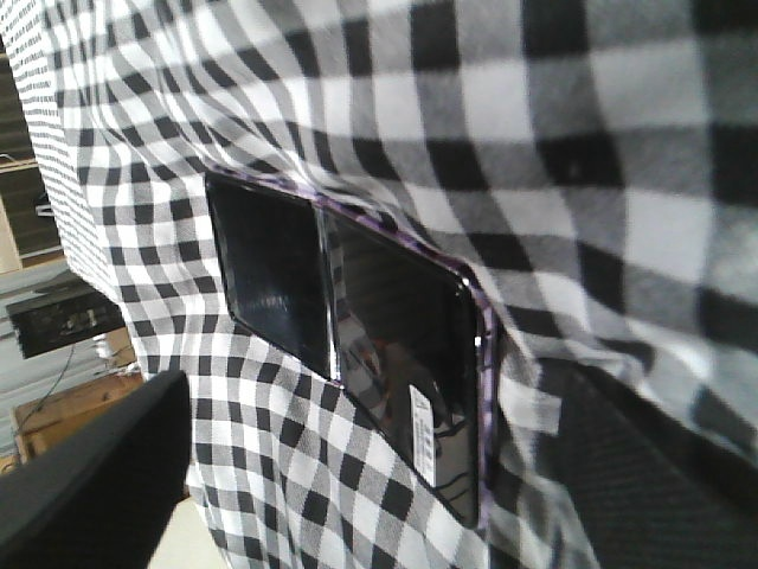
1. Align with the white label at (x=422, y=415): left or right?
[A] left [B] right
B
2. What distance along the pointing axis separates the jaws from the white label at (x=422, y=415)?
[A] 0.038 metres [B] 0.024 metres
A
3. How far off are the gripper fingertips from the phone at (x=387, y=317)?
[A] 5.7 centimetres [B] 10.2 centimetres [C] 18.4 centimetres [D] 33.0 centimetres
A
